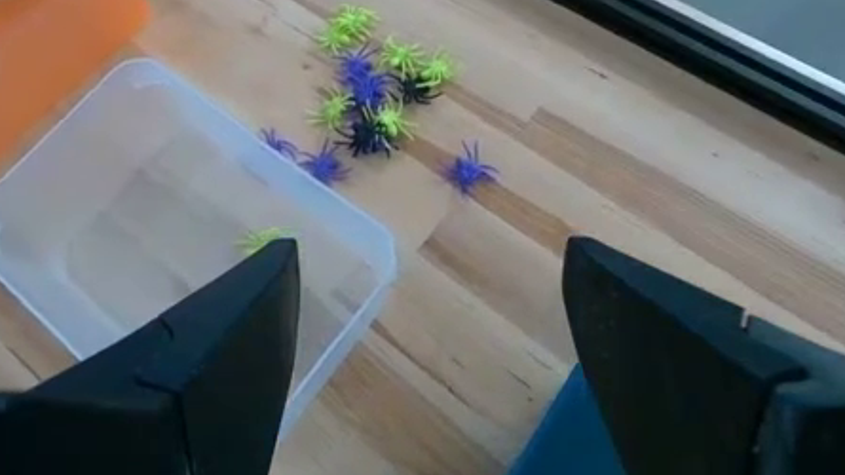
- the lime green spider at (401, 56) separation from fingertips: 11 inches.
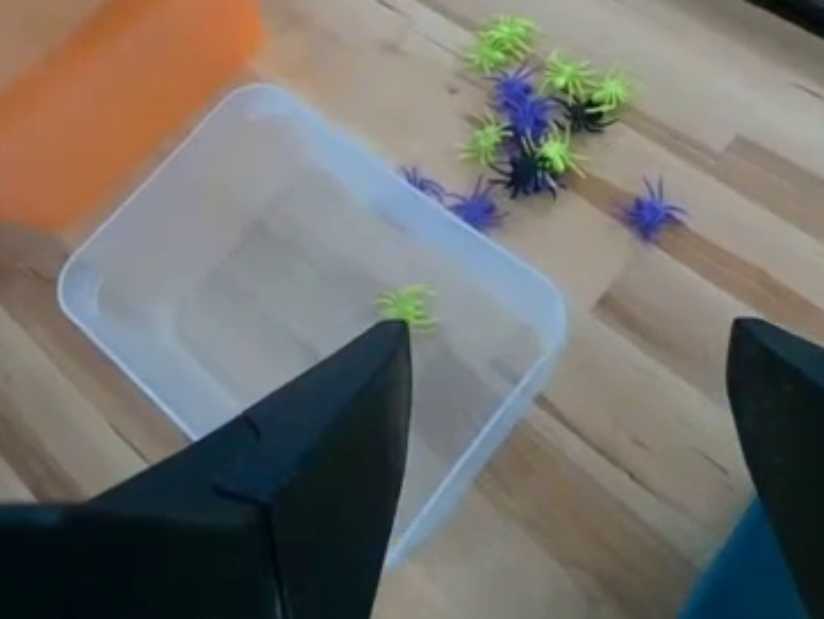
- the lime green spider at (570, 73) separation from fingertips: 11 inches.
